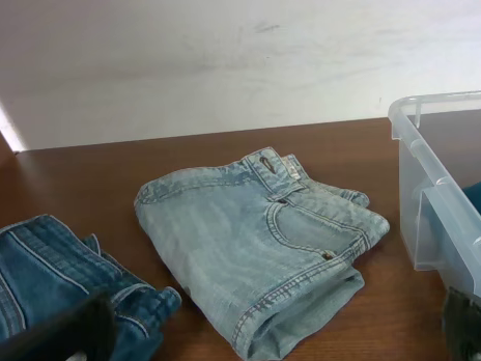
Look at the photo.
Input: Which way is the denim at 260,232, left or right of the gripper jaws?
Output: left
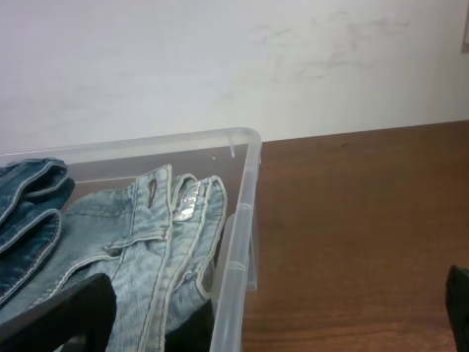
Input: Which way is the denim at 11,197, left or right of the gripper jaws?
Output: left
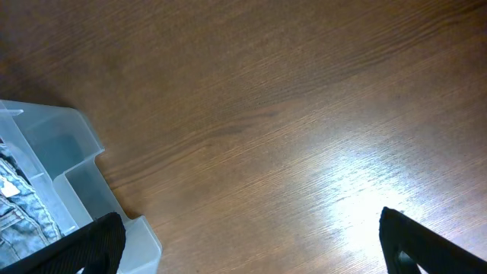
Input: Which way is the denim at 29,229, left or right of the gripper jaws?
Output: left
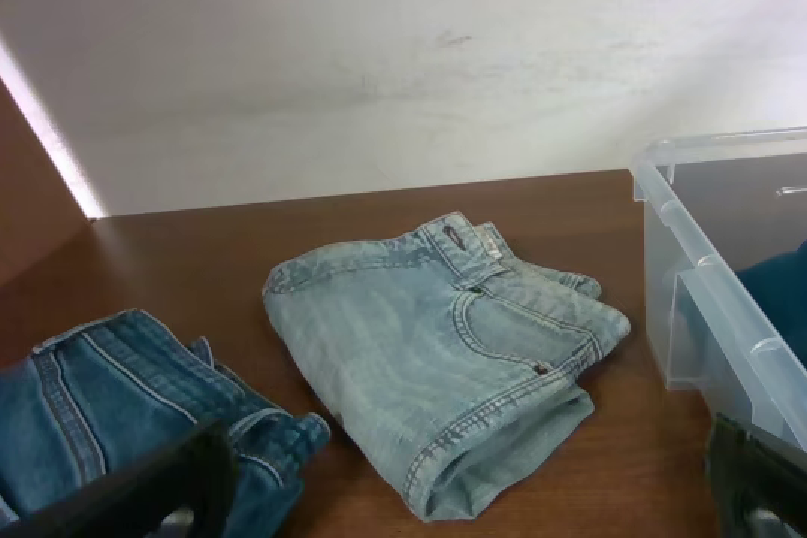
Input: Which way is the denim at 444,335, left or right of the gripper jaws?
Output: left
